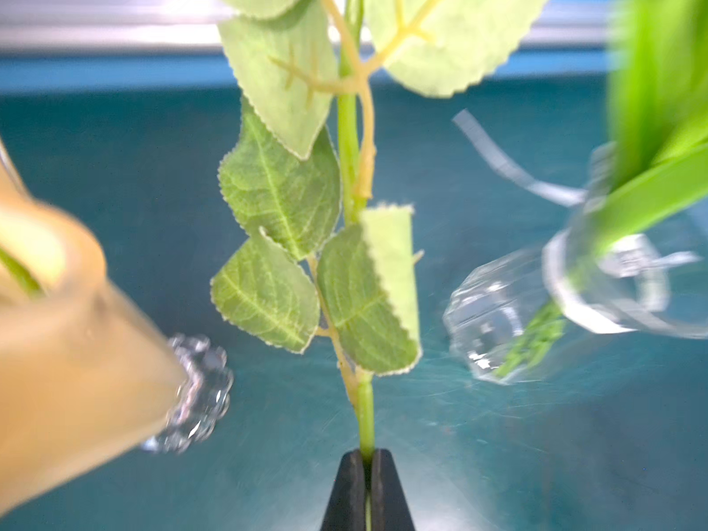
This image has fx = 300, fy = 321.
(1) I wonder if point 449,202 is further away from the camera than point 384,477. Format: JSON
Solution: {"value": true}
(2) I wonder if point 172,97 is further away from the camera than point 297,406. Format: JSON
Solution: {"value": true}
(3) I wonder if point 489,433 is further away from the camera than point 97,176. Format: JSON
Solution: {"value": false}
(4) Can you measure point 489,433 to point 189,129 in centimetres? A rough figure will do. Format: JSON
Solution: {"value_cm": 45}
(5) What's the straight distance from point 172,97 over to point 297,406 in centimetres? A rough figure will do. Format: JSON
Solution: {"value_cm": 36}
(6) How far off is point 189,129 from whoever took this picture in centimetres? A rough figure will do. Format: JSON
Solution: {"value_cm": 37}
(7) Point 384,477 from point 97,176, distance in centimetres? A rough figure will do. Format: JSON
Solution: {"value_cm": 40}
